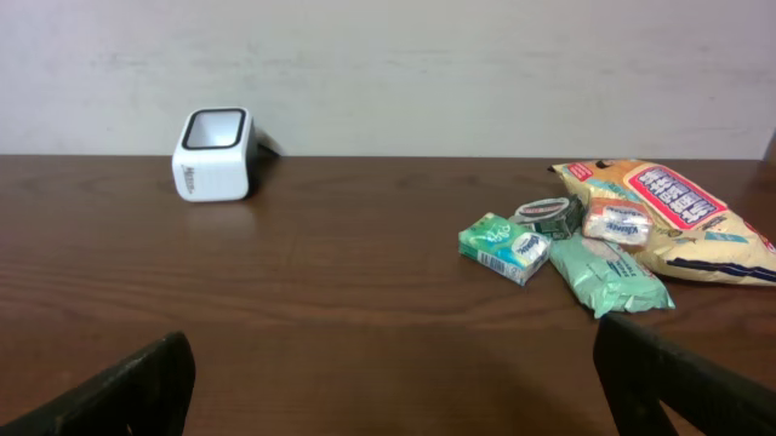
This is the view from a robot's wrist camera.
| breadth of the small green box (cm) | 5.1 |
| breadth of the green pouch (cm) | 9.2 |
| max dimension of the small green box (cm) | 7.6 |
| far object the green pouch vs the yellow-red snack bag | yellow-red snack bag |
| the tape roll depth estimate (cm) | 39.9 |
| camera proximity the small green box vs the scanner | small green box |
